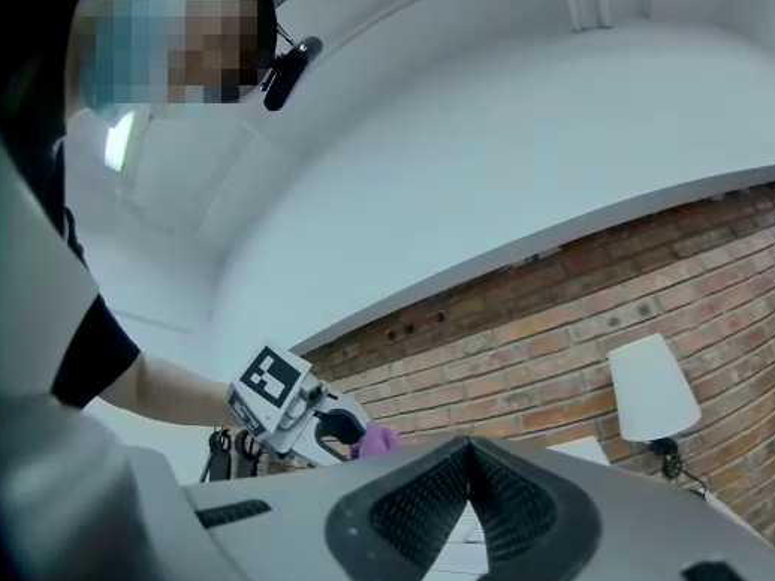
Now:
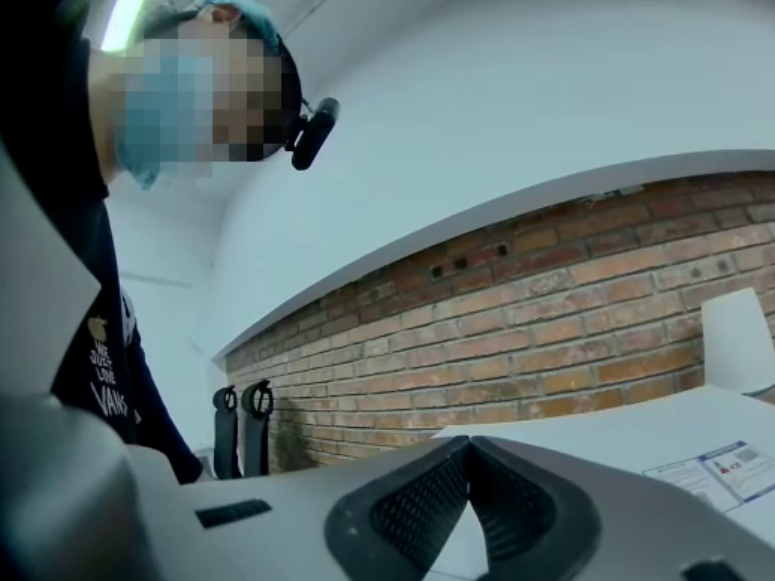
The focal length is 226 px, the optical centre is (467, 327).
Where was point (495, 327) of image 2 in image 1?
[436, 383]
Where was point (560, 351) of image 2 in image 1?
[488, 402]
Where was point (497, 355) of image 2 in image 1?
[438, 407]
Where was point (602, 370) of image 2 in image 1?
[526, 419]
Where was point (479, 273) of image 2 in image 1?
[423, 337]
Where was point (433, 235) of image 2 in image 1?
[382, 308]
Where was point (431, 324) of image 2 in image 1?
[387, 380]
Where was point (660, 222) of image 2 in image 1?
[576, 278]
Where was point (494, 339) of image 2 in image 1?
[435, 393]
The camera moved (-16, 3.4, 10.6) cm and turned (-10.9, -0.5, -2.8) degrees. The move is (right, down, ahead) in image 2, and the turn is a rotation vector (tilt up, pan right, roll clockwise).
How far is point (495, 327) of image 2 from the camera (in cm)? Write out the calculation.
Same point in image 1: (436, 383)
Lens distortion: small
With the camera's turn undone = (436, 383) rotated by (10.9, 0.5, 2.8) degrees = (437, 337)
Shift in x = 437 − 495 = -58 px
Pixels from centre = 437 − 467 = -30 px
Depth = (focal length × move right − pixels from centre × move ahead) / shift = (226 × (-16) − (-30) × 10.6) / (-58) = (-3616 − (-318)) / (-58) = -3298 / (-58) = 56.9 cm
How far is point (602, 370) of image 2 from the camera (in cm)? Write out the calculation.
Same point in image 1: (526, 419)
Lens distortion: too large to triangulate
Depth by eye ≈ 45.9 cm
